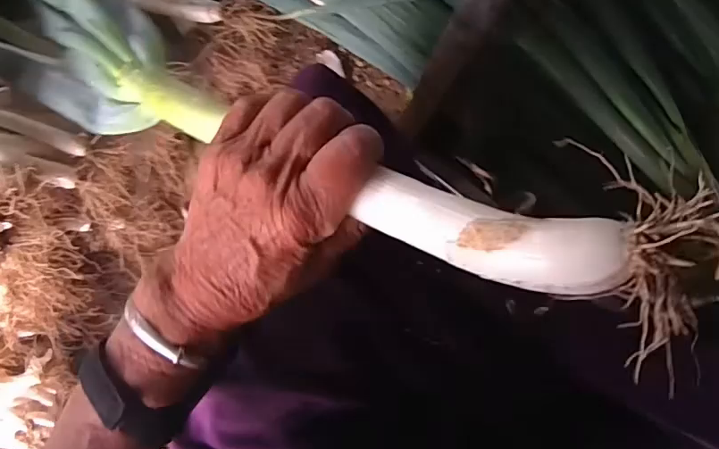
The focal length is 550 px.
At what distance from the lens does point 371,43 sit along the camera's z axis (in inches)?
20.54

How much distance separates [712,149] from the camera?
477 millimetres

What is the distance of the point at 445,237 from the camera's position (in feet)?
0.66

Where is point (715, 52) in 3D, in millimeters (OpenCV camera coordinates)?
(332, -159, 417)

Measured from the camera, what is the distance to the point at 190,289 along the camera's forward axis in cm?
25.0

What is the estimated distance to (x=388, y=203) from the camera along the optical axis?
22.1cm

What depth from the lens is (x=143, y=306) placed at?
0.26 meters

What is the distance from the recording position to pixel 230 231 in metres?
0.24

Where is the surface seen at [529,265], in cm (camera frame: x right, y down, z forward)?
(5.9, 1.4, 18.3)

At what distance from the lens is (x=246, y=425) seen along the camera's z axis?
349 mm

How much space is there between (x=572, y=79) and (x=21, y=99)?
609 mm

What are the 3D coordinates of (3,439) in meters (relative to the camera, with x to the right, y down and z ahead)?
(-0.516, 0.314, 0.628)

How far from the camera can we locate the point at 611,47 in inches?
15.11
